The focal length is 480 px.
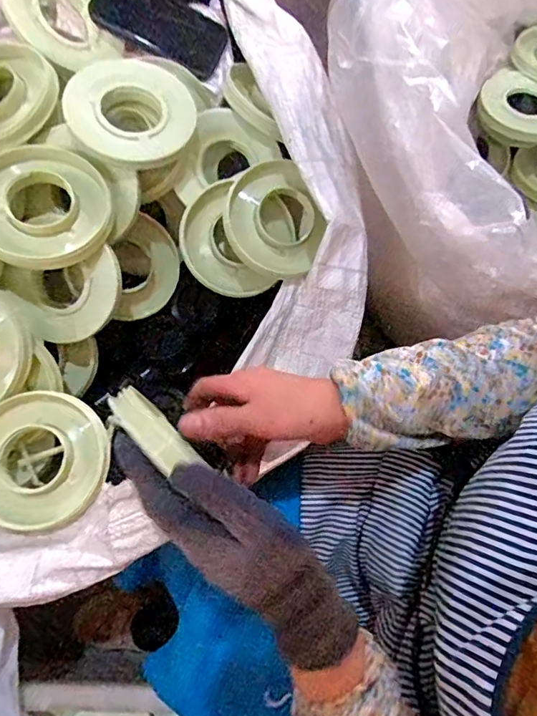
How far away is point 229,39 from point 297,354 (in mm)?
425

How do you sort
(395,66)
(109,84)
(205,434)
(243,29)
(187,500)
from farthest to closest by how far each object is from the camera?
(243,29) → (109,84) → (395,66) → (205,434) → (187,500)

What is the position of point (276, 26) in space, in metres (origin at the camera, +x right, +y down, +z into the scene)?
(0.011, -0.398, 0.582)

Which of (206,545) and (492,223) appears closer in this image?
(206,545)

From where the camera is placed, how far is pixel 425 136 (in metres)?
0.422

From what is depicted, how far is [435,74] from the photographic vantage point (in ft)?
1.433

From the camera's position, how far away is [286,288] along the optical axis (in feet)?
1.795

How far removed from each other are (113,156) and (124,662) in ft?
2.421

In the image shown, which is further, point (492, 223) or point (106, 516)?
point (106, 516)

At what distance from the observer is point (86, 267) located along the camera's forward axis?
0.516m

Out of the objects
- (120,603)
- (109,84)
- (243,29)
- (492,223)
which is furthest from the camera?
(120,603)

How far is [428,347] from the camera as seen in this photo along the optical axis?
386 mm

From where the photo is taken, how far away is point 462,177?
1.292ft

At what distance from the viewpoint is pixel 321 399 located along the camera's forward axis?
351 mm

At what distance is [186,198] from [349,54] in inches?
9.10

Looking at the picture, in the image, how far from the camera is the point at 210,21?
2.038ft

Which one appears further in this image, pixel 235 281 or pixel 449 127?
pixel 235 281

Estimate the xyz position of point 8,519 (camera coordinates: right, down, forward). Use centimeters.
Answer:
(-24.3, 15.3, 46.6)

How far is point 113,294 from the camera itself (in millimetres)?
522

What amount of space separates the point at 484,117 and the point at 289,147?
1.171 ft

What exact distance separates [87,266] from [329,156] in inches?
11.26

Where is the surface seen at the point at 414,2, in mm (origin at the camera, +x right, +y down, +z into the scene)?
(154, -374, 500)

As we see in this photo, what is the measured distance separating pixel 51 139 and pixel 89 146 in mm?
52
